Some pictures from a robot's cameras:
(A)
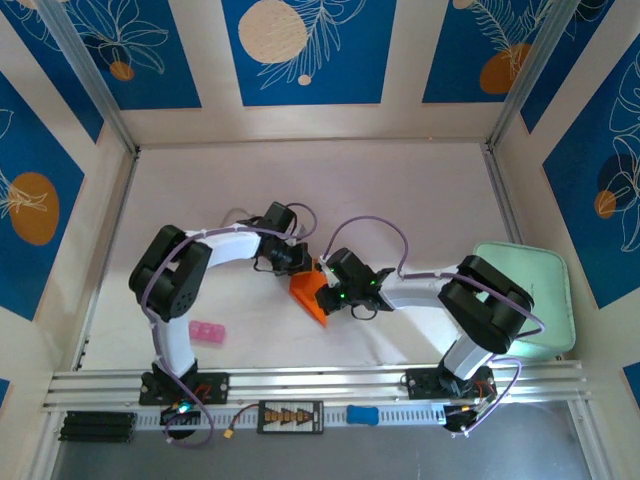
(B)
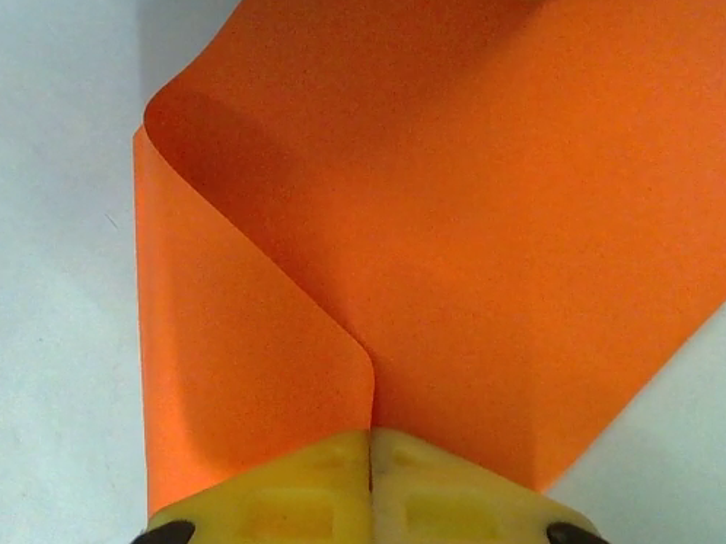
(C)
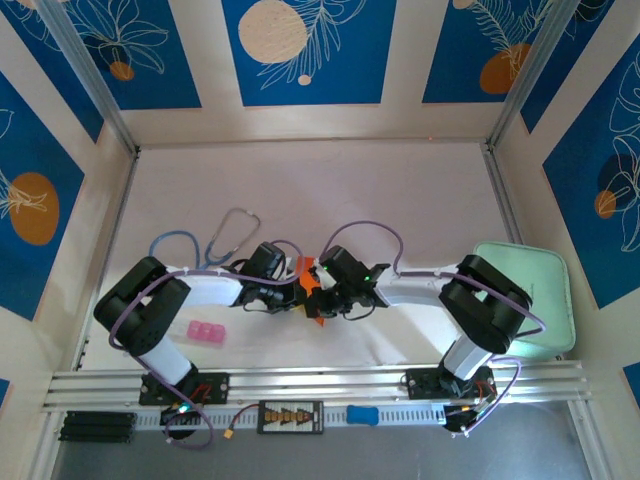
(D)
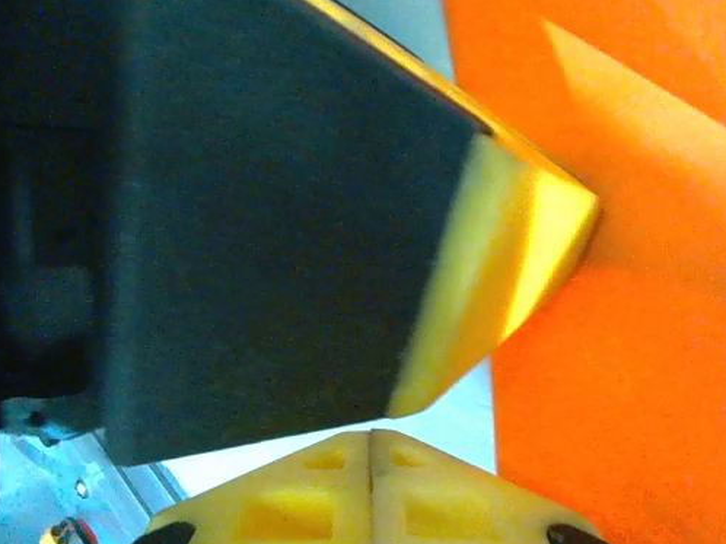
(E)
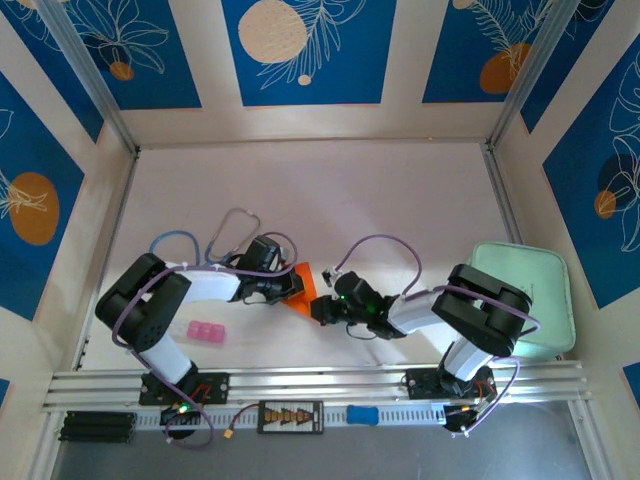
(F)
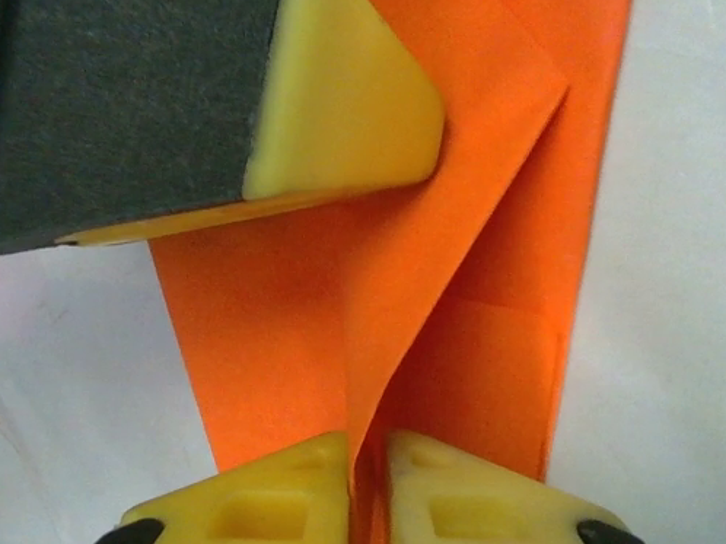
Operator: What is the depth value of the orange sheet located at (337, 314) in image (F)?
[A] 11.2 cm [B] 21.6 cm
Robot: [A]
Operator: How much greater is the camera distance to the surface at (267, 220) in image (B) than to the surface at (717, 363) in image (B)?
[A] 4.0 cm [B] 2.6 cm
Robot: [B]
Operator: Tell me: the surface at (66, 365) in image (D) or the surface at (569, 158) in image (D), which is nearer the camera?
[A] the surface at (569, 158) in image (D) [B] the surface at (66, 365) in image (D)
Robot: [B]
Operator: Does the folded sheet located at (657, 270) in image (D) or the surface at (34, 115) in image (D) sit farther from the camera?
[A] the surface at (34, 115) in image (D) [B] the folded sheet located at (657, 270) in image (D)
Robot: [B]
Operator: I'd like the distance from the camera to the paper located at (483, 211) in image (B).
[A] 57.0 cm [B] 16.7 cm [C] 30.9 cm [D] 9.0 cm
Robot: [D]
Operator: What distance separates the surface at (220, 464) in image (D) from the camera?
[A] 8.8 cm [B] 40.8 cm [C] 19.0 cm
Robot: [C]
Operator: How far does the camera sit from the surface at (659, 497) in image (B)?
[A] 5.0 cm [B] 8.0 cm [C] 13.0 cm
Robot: [B]
